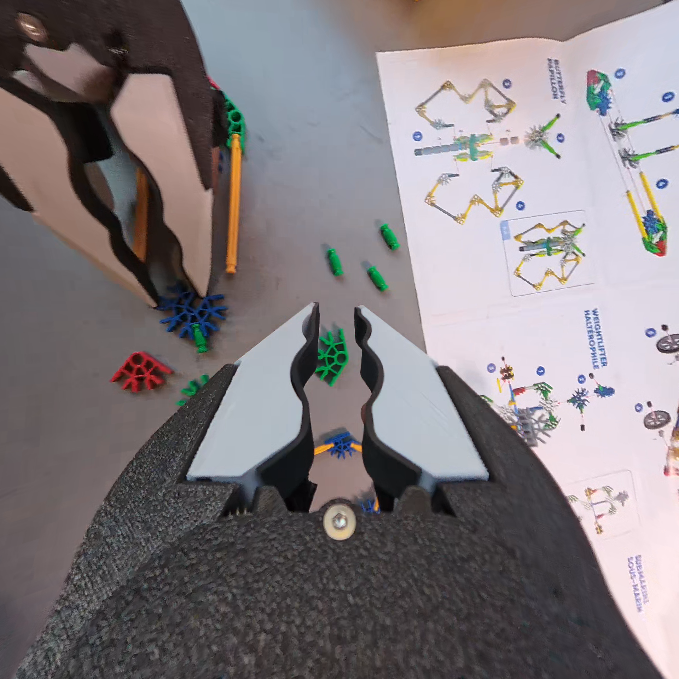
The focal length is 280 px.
[INFO] far object point x=566, y=192 vs point x=115, y=36: point x=566, y=192
[INFO] d(point x=657, y=100, point x=126, y=430) (metres): 0.420
[INFO] point x=126, y=430 range from camera (metres): 0.173
[INFO] range to point x=332, y=4 (metres): 0.191
